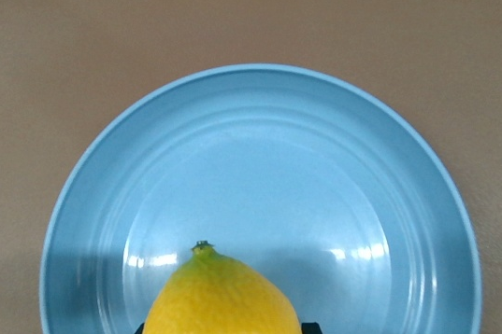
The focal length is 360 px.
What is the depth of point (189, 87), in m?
0.188
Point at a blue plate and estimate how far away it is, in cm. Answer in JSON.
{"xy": [278, 163], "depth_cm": 18.8}
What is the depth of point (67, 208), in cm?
18.7
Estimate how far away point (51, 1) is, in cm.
22.7
